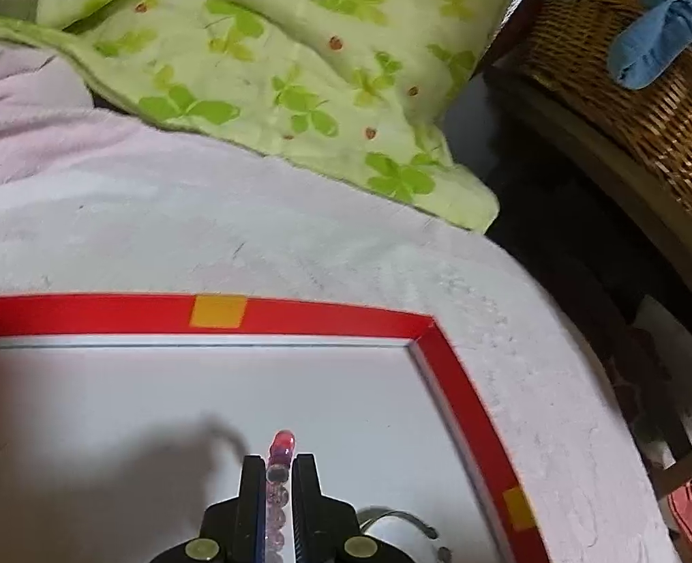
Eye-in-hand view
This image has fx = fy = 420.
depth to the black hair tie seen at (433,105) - not visible
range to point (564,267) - 87.2 centimeters
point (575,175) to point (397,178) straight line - 71.1 centimeters
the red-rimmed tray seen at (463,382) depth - 23.8 centimeters
